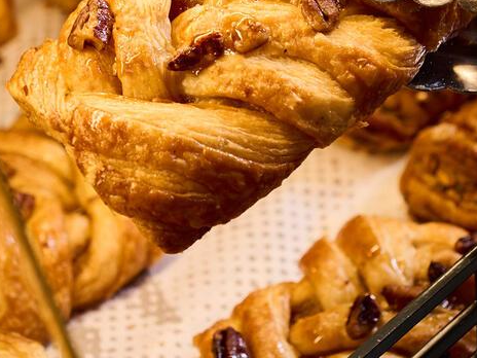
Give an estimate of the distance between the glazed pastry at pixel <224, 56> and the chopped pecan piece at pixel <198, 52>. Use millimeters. About 7 mm
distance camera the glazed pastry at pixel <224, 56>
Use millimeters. About 360 mm
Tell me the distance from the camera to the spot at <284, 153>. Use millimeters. About 362 mm
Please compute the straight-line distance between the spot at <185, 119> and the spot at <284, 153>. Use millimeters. About 28 mm
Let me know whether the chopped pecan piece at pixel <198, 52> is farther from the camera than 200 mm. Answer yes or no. Yes
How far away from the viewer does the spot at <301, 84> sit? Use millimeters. About 355 mm
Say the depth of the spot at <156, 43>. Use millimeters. About 365 mm
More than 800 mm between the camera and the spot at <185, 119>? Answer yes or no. No
